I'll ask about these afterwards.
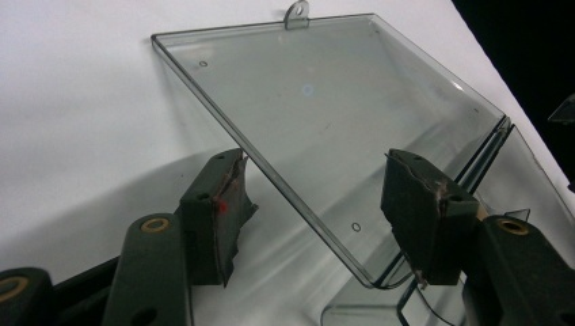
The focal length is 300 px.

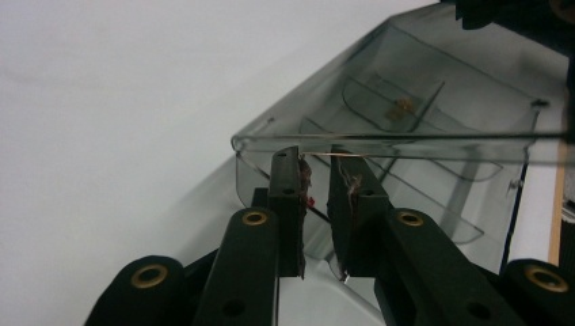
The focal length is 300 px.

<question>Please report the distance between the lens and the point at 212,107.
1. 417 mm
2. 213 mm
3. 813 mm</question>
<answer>2.</answer>
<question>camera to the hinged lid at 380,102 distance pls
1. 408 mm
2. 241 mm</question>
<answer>2.</answer>
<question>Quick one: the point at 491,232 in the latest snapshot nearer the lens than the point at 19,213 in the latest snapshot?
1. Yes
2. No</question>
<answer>2.</answer>
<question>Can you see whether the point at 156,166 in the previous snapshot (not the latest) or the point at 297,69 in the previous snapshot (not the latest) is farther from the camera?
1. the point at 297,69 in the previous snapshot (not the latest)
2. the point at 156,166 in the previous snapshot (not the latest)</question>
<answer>1.</answer>
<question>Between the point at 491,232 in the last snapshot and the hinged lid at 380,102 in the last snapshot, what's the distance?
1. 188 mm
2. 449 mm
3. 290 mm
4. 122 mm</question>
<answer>4.</answer>
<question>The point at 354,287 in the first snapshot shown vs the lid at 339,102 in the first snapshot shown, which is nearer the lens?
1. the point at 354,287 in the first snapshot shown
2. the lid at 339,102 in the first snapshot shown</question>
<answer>1.</answer>
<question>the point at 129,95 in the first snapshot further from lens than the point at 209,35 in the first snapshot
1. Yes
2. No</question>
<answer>2.</answer>
